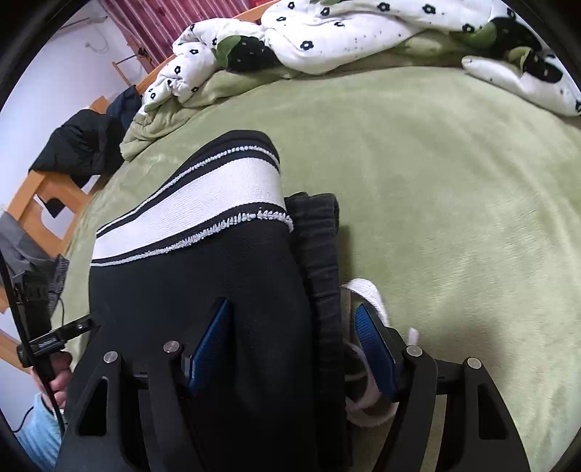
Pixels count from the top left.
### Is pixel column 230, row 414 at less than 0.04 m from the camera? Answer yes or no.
No

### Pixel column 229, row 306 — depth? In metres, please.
Roughly 0.113 m from the viewpoint.

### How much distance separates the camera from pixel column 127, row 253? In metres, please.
It's roughly 0.186 m from the lens.

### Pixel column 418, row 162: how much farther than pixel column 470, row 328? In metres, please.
Looks like 0.073 m.

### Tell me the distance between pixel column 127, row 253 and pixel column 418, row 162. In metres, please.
approx 0.293 m

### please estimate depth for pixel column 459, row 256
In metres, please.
0.111 m.

